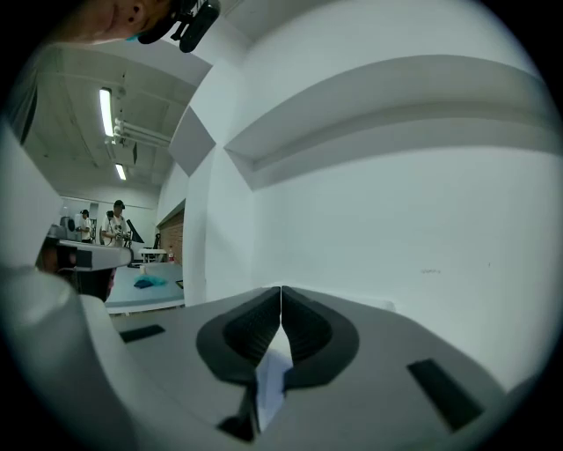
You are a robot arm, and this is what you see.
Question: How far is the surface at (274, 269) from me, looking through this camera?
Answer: 45.9 cm

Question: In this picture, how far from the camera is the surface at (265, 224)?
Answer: 50.5 cm

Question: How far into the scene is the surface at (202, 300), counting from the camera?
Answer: 40.7 cm

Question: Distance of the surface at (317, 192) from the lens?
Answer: 38.3 cm

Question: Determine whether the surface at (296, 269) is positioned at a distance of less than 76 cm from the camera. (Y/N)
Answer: Y

